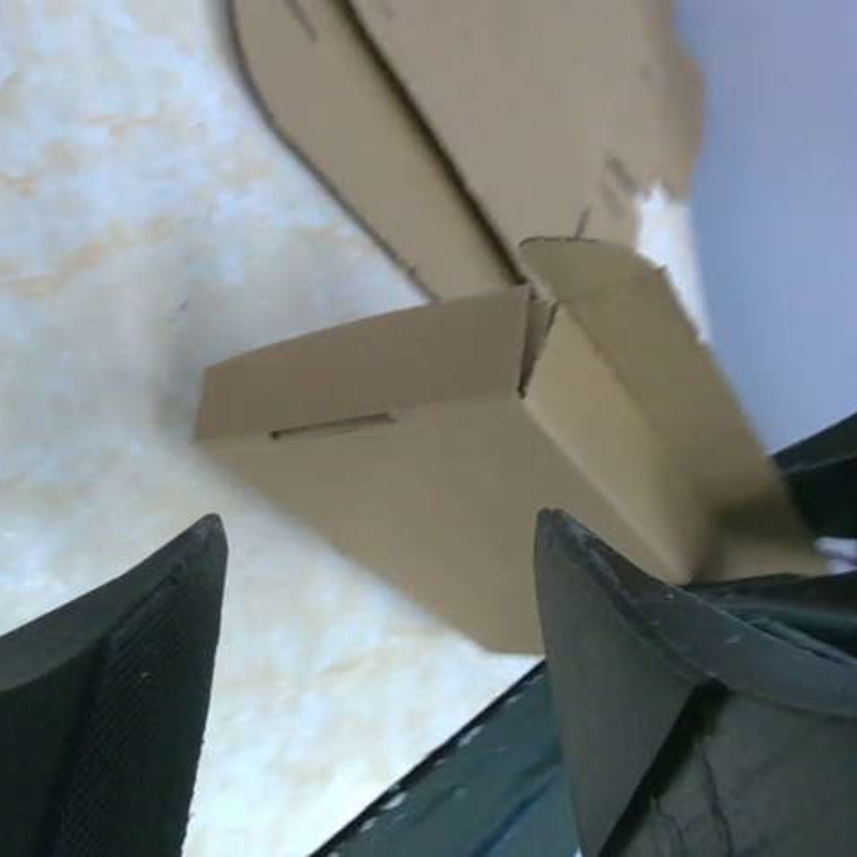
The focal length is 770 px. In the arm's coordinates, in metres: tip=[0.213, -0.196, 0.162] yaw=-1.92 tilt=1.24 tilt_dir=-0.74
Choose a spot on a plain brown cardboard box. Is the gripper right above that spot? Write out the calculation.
Plain brown cardboard box: at (438, 418)
Spot straight below the gripper: (42, 550)
Offset right in the image ≈ 0.044 m
Offset up in the image ≈ 0.032 m
Image right, in the arm's axes = (cos(yaw), sin(yaw)) = (cos(-1.92), sin(-1.92)) = (-0.342, -0.940)
Image up, in the arm's axes = (-sin(yaw), cos(yaw)) = (0.940, -0.342)
Move = offset right * image right + offset up * image up = 0.044 * (-0.342, -0.940) + 0.032 * (0.940, -0.342) = (0.015, -0.052) m
Target = tip + move = (0.213, -0.196) + (0.015, -0.052) = (0.228, -0.248) m
Distance to move = sqrt(0.015^2 + (-0.052)^2) = 0.054 m
Lined up (within 0.02 m)? 0.054 >= 0.02, so no
